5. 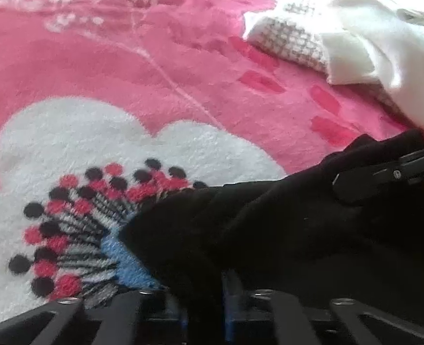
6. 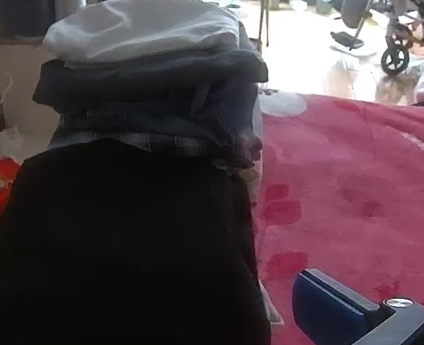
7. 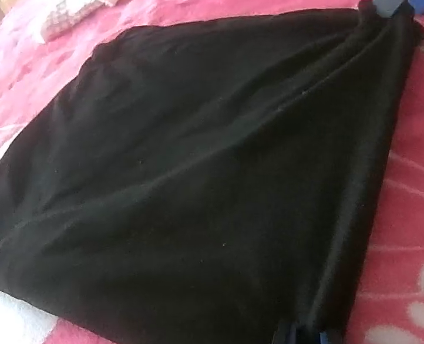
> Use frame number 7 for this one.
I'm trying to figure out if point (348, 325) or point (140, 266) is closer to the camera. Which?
point (348, 325)
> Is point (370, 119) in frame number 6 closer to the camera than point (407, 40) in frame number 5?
nope
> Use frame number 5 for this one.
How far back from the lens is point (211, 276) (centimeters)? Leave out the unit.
15.1
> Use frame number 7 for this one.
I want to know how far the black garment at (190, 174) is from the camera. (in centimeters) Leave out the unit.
21.4
